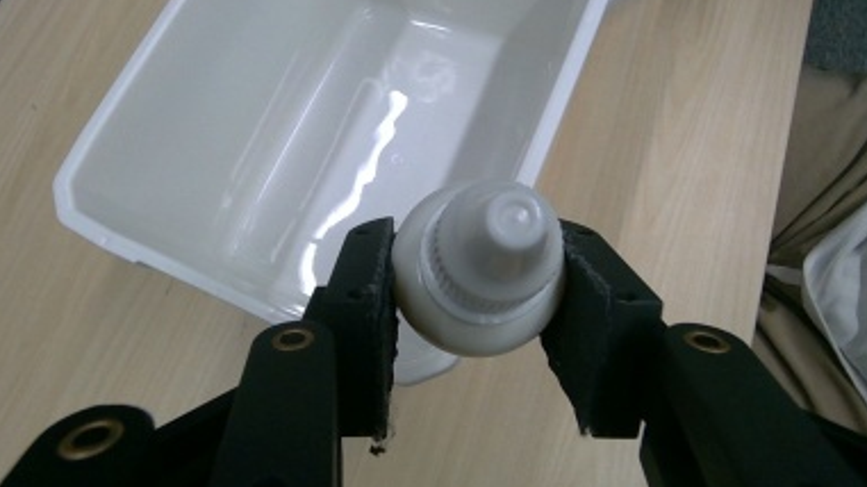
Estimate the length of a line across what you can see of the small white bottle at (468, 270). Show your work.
Real size: about 3.0 cm
Edge pixels: (397, 279), (562, 260)
Size in pixels = sqrt((562 - 397)^2 + (279 - 260)^2) = 166 px
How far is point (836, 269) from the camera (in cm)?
35.2
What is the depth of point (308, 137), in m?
0.34
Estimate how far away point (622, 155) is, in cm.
31.7
